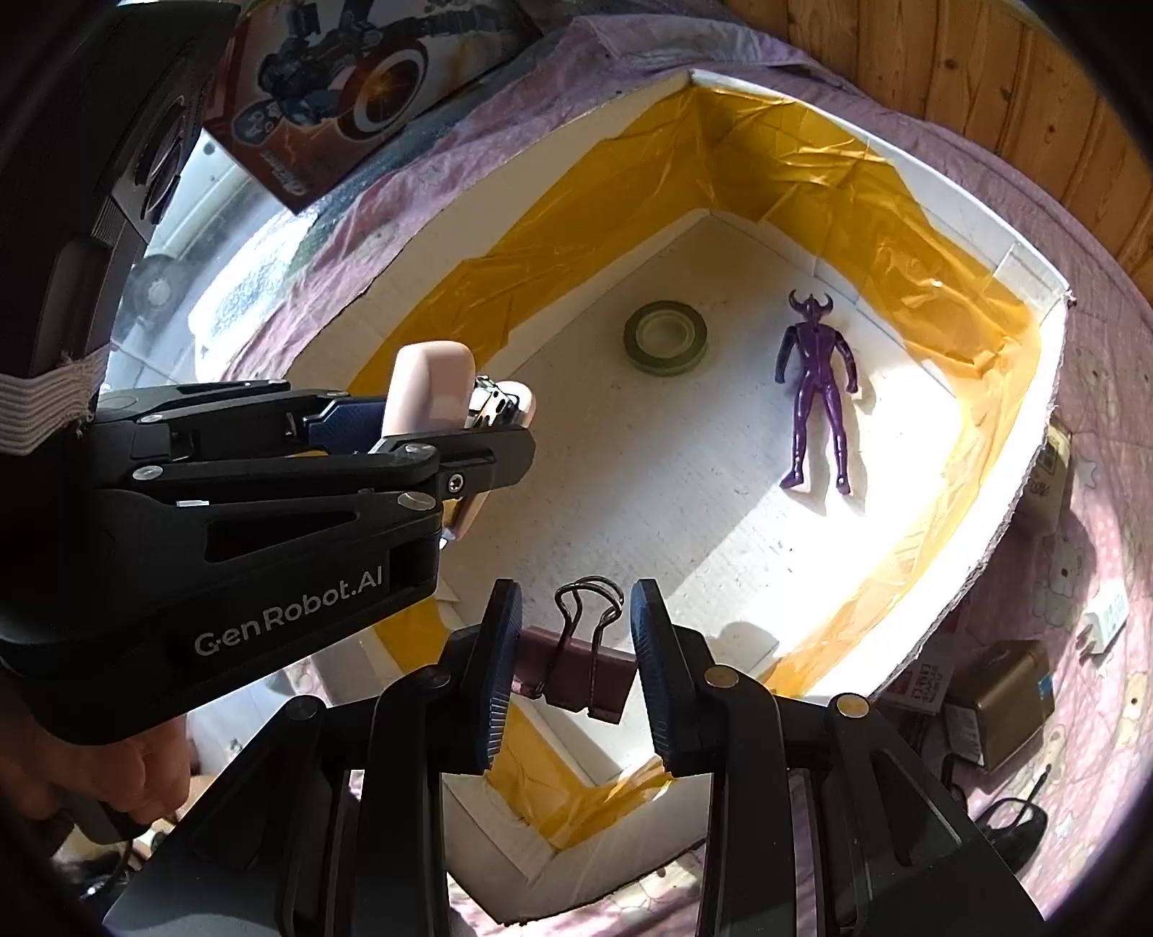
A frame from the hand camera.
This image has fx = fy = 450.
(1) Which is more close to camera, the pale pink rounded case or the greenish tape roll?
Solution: the pale pink rounded case
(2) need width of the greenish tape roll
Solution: 4.9 cm
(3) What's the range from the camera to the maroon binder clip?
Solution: 10.9 cm
